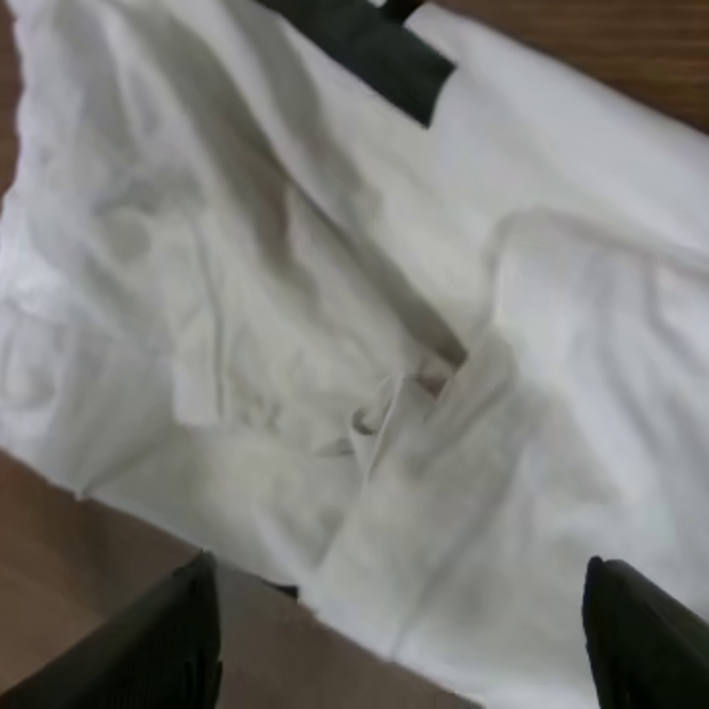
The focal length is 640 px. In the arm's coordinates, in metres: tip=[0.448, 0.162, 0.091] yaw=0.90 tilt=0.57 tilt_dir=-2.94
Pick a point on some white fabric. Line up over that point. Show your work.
White fabric: at (641, 394)
Where the gripper would land: (569, 452)
Offset right in the picture ≈ 0.018 m
Offset up in the picture ≈ 0.018 m
Picture right, in the arm's axes = (cos(yaw), sin(yaw)) = (cos(0.90), sin(0.90)) = (0.622, 0.783)
Picture up, in the arm's axes = (-sin(yaw), cos(yaw)) = (-0.783, 0.622)
Move = offset right · picture right + offset up · picture up = 0.018 · (0.622, 0.783) + 0.018 · (-0.783, 0.622) = (-0.003, 0.025) m
Goal = tip + move = (0.448, 0.162) + (-0.003, 0.025) = (0.445, 0.187) m
Distance to move = √((-0.003)² + 0.025²) = 0.025 m
Lined up before moving (within 0.02 m)? 0.025 ≥ 0.02, so no
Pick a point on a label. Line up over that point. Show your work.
Label: at (365, 50)
Where the gripper would land: (569, 452)
Offset right in the picture ≈ -0.066 m
Offset up in the picture ≈ 0.122 m
Picture right, in the arm's axes = (cos(yaw), sin(yaw)) = (cos(0.90), sin(0.90)) = (0.622, 0.783)
Picture up, in the arm's axes = (-sin(yaw), cos(yaw)) = (-0.783, 0.622)
Move = offset right · picture right + offset up · picture up = -0.066 · (0.622, 0.783) + 0.122 · (-0.783, 0.622) = (-0.137, 0.024) m
Goal = tip + move = (0.448, 0.162) + (-0.137, 0.024) = (0.311, 0.186) m
Distance to move = √((-0.137)² + 0.024²) = 0.139 m
Lined up before moving (within 0.02 m)? 0.139 ≥ 0.02, so no
